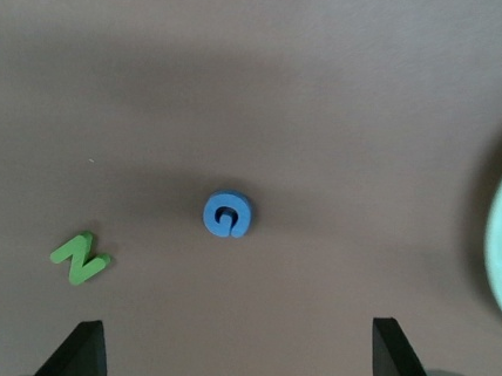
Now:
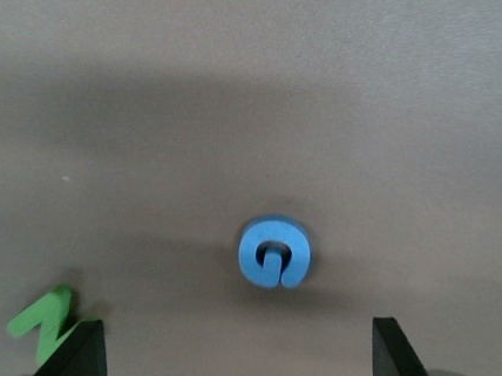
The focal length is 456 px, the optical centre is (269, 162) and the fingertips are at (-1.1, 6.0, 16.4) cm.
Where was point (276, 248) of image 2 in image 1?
[229, 211]
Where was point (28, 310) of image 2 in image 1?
[63, 247]
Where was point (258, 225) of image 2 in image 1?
[216, 196]
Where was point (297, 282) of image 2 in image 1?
[241, 234]
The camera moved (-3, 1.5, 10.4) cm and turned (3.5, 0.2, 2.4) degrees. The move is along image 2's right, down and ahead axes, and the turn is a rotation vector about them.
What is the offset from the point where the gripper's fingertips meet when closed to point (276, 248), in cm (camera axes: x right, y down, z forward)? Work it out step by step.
Same point in image 1: (229, 211)
Lens distortion: small
Corrected for the turn = (229, 211) rotated by (-3.5, -0.2, -2.4) degrees = (230, 241)
Shift in x = 230 − 276 = -46 px
Pixels from centre = 230 − 269 = -39 px
Depth = (focal length × move right − pixels from centre × move ahead) ÷ shift = (456 × (-3) − (-39) × 10.4) ÷ (-46) = (-1368 − (-405.6)) ÷ (-46) = -962.4 ÷ (-46) = 20.9 cm
Right of the camera = (x − centre x) × depth ÷ focal length = (276 − 269) × 20.9 ÷ 456 = 0.3 cm
Down from the camera = (y − centre y) × depth ÷ focal length = (248 − 162) × 20.9 ÷ 456 = 3.9 cm
From the fingertips = (right, down, depth) − fingertips = (0.3, 3.9, 20.9) − (-1.1, 6.0, 16.4) = (1.4, -2.1, 4.5) cm
Between the fingers? no
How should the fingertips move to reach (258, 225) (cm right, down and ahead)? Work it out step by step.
Same point in image 1: (216, 196)
Lens distortion: small
Corrected for the turn = (216, 196) rotated by (-3.5, -0.2, -2.4) degrees = (216, 226)
Shift in x = 216 − 258 = -42 px
Pixels from centre = 216 − 269 = -53 px
Depth = (focal length × move right − pixels from centre × move ahead) ÷ shift = (456 × (-3) − (-53) × 10.4) ÷ (-42) = (-1368 − (-551.2)) ÷ (-42) = -816.8 ÷ (-42) = 19.4 cm
Right of the camera = (x − centre x) × depth ÷ focal length = (258 − 269) × 19.4 ÷ 456 = -0.5 cm
Down from the camera = (y − centre y) × depth ÷ focal length = (225 − 162) × 19.4 ÷ 456 = 2.7 cm
From the fingertips = (right, down, depth) − fingertips = (-0.5, 2.7, 19.4) − (-1.1, 6.0, 16.4) = (0.6, -3.3, 3.0) cm
Between the fingers? no
